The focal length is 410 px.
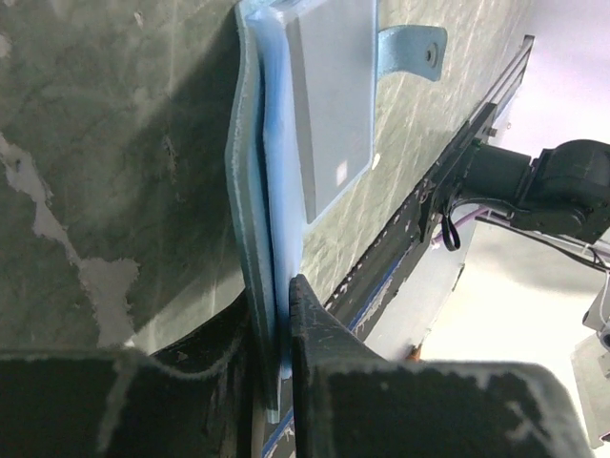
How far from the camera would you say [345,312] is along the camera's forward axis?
0.311m

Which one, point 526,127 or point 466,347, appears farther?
point 466,347

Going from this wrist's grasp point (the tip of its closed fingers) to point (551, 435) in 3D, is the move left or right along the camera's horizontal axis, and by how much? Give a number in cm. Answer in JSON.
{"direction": "right", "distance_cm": 2.7}

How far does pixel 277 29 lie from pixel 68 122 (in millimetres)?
66

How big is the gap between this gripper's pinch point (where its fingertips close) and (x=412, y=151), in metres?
0.197

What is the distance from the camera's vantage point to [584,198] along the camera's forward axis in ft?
1.186

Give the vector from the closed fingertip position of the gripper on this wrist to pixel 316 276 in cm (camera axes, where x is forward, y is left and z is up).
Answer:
(9.0, -1.5, -0.9)

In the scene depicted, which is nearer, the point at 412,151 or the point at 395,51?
the point at 395,51

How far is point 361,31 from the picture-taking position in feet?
0.540

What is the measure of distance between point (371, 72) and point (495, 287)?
0.962 meters

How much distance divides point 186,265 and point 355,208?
0.446 feet

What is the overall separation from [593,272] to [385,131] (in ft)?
3.070

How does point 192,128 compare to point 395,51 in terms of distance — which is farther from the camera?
point 395,51

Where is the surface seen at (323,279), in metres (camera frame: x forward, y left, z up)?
(0.251, -0.011, -0.030)

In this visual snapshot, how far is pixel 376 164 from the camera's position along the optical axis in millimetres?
254

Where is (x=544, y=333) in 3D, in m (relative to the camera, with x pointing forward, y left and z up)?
(0.939, -0.547, -0.238)

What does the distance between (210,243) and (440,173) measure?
296mm

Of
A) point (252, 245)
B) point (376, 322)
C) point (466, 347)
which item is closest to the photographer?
point (252, 245)

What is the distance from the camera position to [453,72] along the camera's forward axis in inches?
12.59

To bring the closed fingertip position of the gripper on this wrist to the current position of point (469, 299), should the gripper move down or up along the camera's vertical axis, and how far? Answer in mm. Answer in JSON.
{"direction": "down", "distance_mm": 155}

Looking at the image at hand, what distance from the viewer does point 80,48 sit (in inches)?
3.38

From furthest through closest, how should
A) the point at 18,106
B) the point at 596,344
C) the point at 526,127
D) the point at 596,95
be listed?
the point at 596,344 → the point at 526,127 → the point at 596,95 → the point at 18,106

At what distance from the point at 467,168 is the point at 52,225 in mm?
399

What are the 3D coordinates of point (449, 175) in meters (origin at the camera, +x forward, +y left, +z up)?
(0.398, -0.139, 0.052)

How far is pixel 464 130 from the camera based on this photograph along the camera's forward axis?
424 millimetres

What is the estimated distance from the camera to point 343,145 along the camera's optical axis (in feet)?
0.620

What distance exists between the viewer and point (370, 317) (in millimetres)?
354
